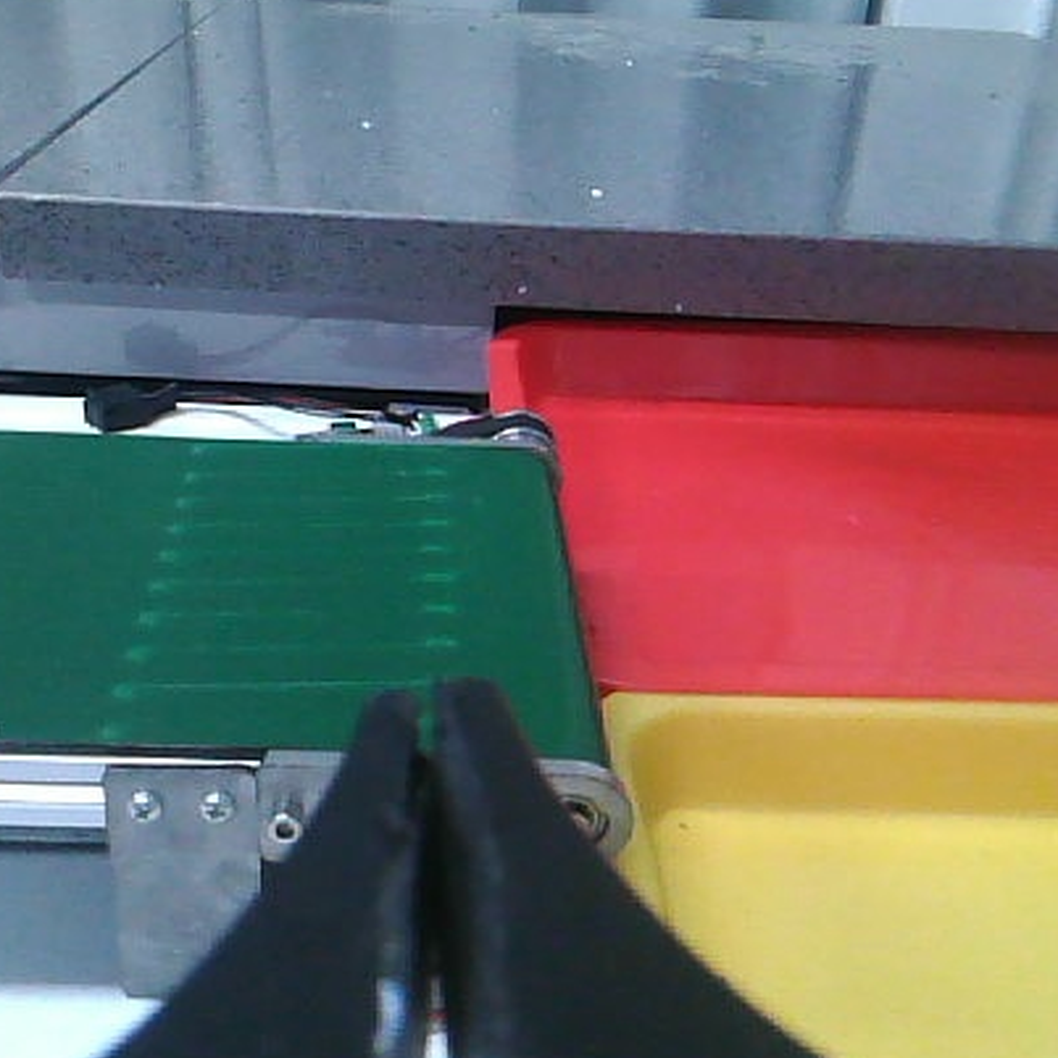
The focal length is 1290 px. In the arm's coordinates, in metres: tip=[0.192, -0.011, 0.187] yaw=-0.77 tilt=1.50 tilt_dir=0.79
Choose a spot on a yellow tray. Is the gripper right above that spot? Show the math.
Yellow tray: pixel (980, 898)
Where the gripper would land: below the image
Offset right in the image ≈ 0.145 m
Offset up in the image ≈ 0.165 m
Image right, in the arm's axes = (cos(yaw), sin(yaw)) = (cos(-0.77), sin(-0.77)) = (0.718, -0.696)
Image up, in the arm's axes = (-sin(yaw), cos(yaw)) = (0.696, 0.718)
Move = offset right × image right + offset up × image up = 0.145 × (0.718, -0.696) + 0.165 × (0.696, 0.718) = (0.219, 0.018) m
Target = tip + move = (0.192, -0.011) + (0.219, 0.018) = (0.411, 0.007) m
Distance to move = √(0.219² + 0.018²) = 0.220 m
Lined up (within 0.02 m)? 0.220 ≥ 0.02, so no
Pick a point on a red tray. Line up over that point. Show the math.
Red tray: pixel (814, 511)
Where the gripper would land: below the image
Offset right in the image ≈ 0.153 m
Offset up in the image ≈ 0.359 m
Image right, in the arm's axes = (cos(yaw), sin(yaw)) = (cos(-0.77), sin(-0.77)) = (0.718, -0.696)
Image up, in the arm's axes = (-sin(yaw), cos(yaw)) = (0.696, 0.718)
Move = offset right × image right + offset up × image up = 0.153 × (0.718, -0.696) + 0.359 × (0.696, 0.718) = (0.360, 0.151) m
Target = tip + move = (0.192, -0.011) + (0.360, 0.151) = (0.552, 0.140) m
Distance to move = √(0.360² + 0.151²) = 0.390 m
Already lined up (within 0.02 m)? 0.390 ≥ 0.02, so no
